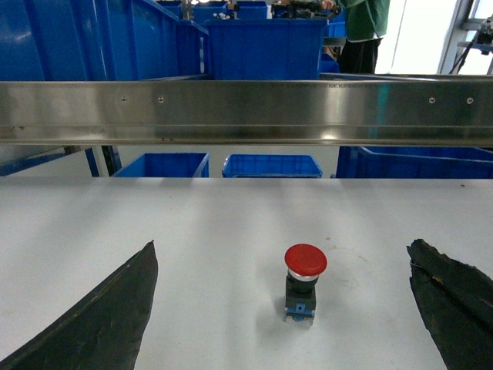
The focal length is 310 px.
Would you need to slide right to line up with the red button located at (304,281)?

yes

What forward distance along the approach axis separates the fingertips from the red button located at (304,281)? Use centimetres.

12.7

